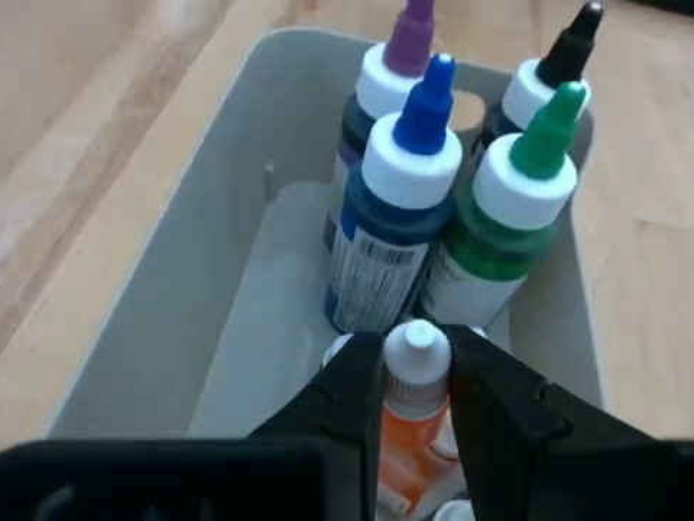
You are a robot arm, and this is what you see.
Who's farther from the camera here, the point at <518, 129> or the point at <600, 306>? Tell me briefly.
That would be the point at <600, 306>.
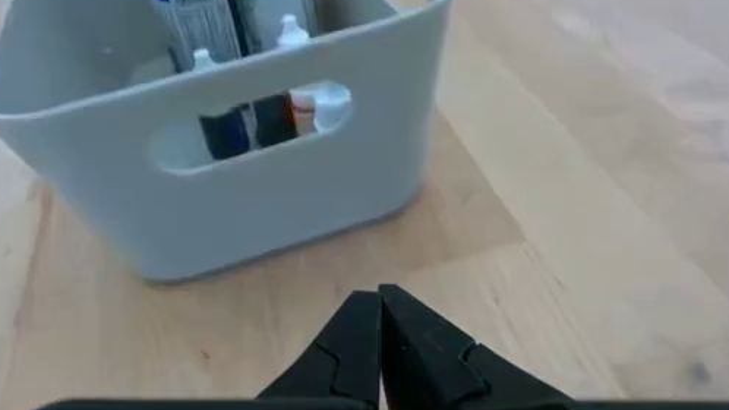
Who's farther from the camera here, the point at <587, 21> or the point at <488, 191>? Tell me briefly.
That would be the point at <587, 21>.
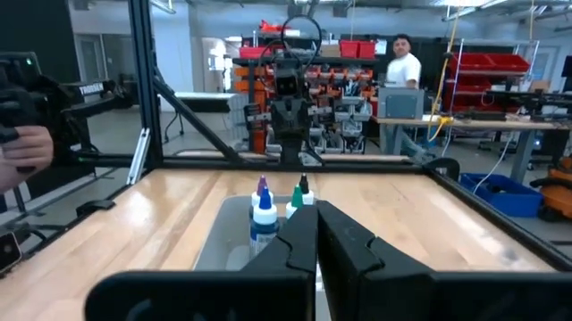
Who's farther from the camera here, the point at <362, 172> or the point at <164, 260>? Tell me briefly.
That would be the point at <362, 172>.
